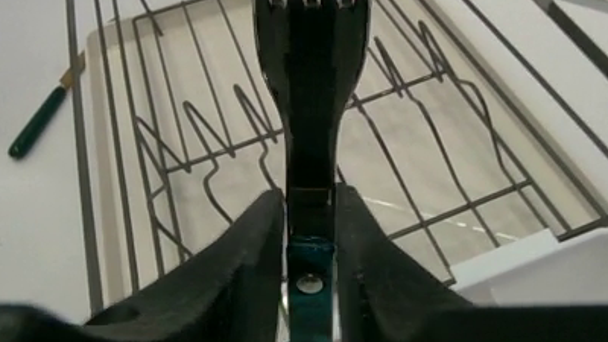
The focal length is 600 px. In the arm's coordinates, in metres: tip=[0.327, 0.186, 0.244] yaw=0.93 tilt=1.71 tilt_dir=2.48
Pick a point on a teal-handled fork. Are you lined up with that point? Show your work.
Teal-handled fork: pixel (312, 60)
Where the gripper would land if lowered straight down: (309, 202)
Error right in the image: about 0.007 m
Error up in the image: about 0.004 m
Image right, in the arm's axes = (cos(yaw), sin(yaw)) = (cos(0.93), sin(0.93)) = (0.598, 0.802)
Image up, in the arm's axes = (-sin(yaw), cos(yaw)) = (-0.802, 0.598)
Move = error right * image right + error up * image up = 0.007 * (0.598, 0.802) + 0.004 * (-0.802, 0.598) = (0.001, 0.008) m
New position = tip + move = (0.327, 0.186) + (0.001, 0.008) = (0.328, 0.194) m
Distance to move = sqrt(0.001^2 + 0.008^2) = 0.008 m
Lined up (within 0.02 m)? 0.008 < 0.02, so yes
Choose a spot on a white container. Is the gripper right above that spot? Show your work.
White container: pixel (569, 266)
Where the gripper would land if lowered straight down: (309, 202)
Error right in the image: about 0.082 m
Error up in the image: about 0.032 m, after correcting for the viewing angle (in raw pixels, the point is below the landing spot)
Image right, in the arm's axes = (cos(yaw), sin(yaw)) = (cos(0.93), sin(0.93)) = (0.598, 0.802)
Image up, in the arm's axes = (-sin(yaw), cos(yaw)) = (-0.802, 0.598)
Move = error right * image right + error up * image up = 0.082 * (0.598, 0.802) + 0.032 * (-0.802, 0.598) = (0.023, 0.085) m
New position = tip + move = (0.327, 0.186) + (0.023, 0.085) = (0.350, 0.271) m
Distance to move = sqrt(0.023^2 + 0.085^2) = 0.088 m
Lined up (within 0.02 m)? 0.088 >= 0.02, so no
